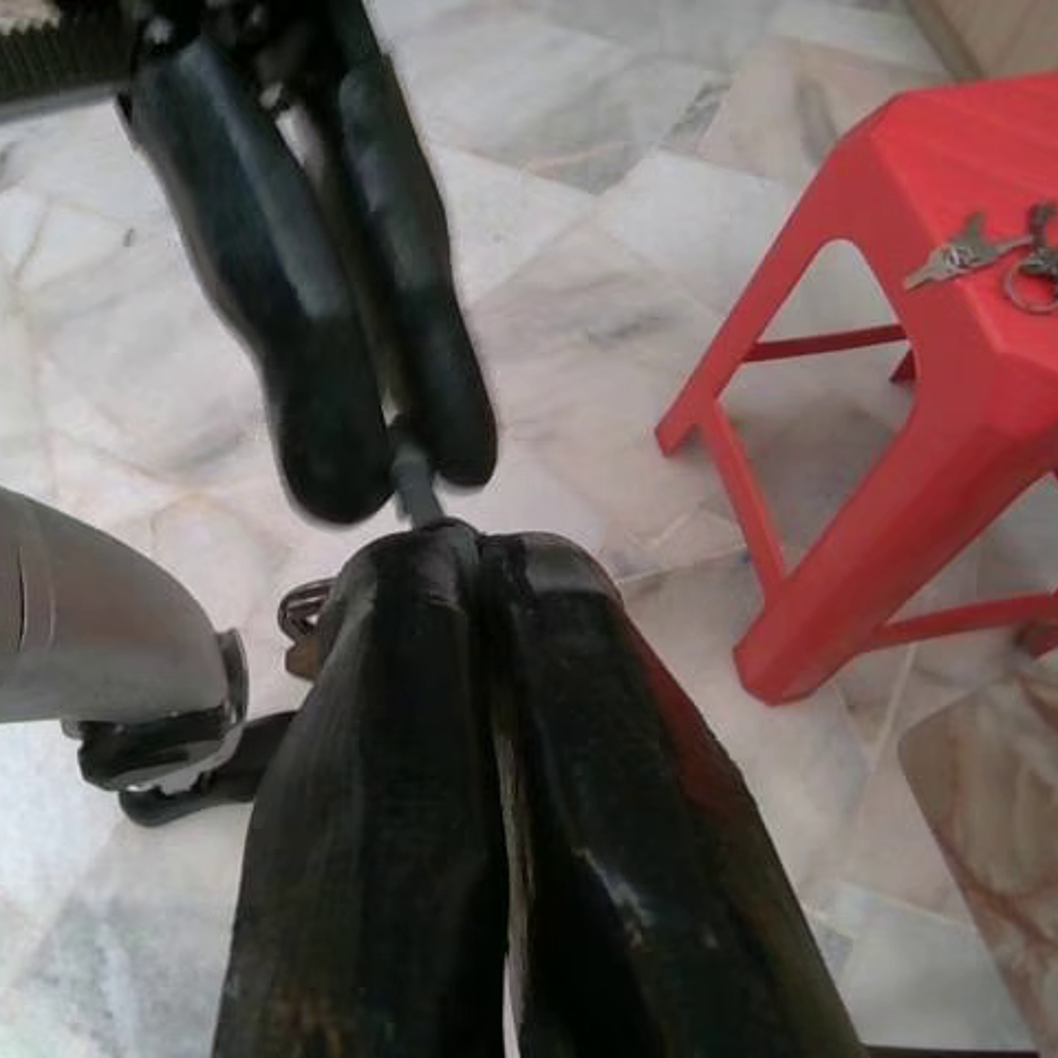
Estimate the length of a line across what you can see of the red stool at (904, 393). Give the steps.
True size ≈ 43.8 cm
Edges: (904, 95), (904, 640)
Size in the image = 640 − 95 = 545 px
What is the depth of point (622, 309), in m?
1.074
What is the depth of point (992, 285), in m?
0.536
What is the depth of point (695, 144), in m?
1.204
